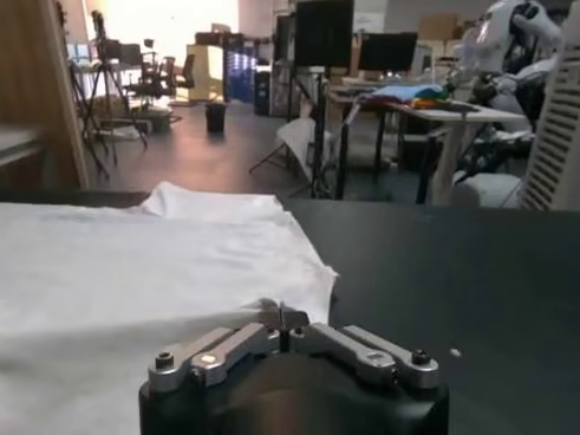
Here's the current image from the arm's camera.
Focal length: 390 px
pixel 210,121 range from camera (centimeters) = 525.6
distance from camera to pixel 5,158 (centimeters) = 93.8
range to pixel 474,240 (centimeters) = 48.9
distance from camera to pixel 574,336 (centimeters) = 33.2
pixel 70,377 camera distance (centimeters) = 25.4
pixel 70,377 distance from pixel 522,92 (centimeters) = 273.4
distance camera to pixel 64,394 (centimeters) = 24.2
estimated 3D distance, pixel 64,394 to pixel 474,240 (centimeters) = 45.5
